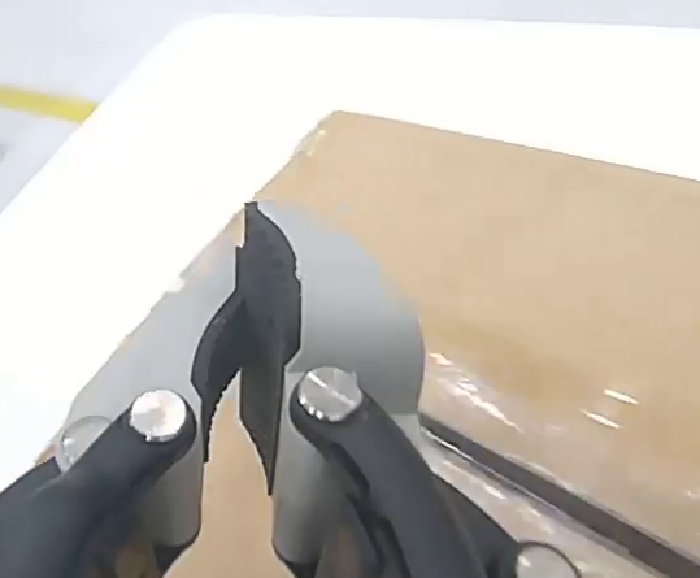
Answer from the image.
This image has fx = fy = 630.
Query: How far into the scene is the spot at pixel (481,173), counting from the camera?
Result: 24.9 cm
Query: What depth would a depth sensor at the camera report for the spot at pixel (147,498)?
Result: 7.8 cm
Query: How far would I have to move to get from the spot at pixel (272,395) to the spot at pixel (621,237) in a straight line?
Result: 15.1 cm
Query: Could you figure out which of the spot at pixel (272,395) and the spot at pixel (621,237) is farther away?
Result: The spot at pixel (621,237)
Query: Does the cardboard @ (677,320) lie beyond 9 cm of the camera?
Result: Yep
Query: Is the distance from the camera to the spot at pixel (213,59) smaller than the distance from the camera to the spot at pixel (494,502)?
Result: Nope
